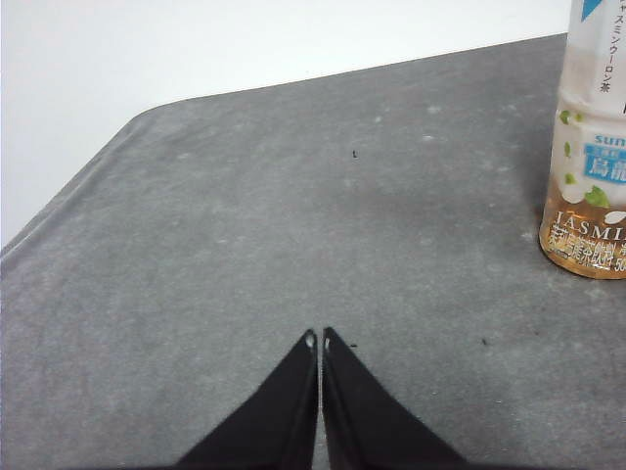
Does pixel (480,408) or pixel (139,136) sit farther from the camera? Tell me briefly.

Pixel (139,136) is the more distant one.

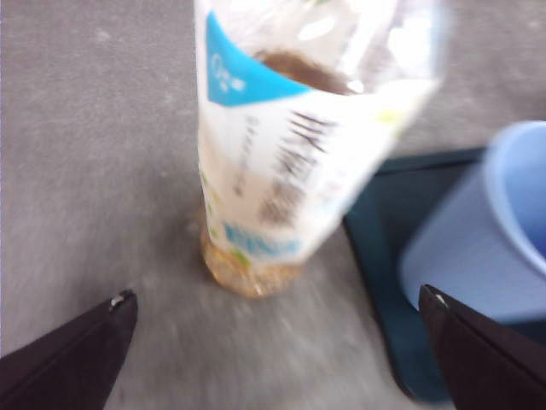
Does pixel (172,128) or pixel (159,303) sit farther from the camera? Tell me briefly.

Pixel (172,128) is the more distant one.

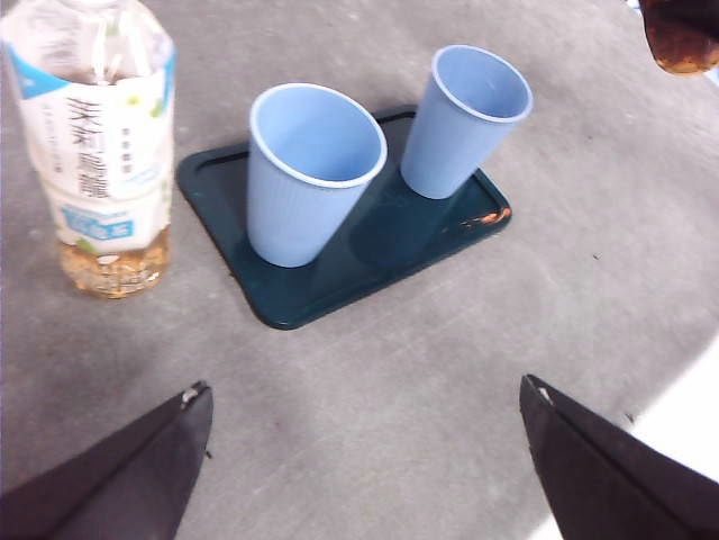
Does pixel (398,209) or pixel (267,356) sit farther from the camera? Tell me briefly.

Pixel (398,209) is the more distant one.

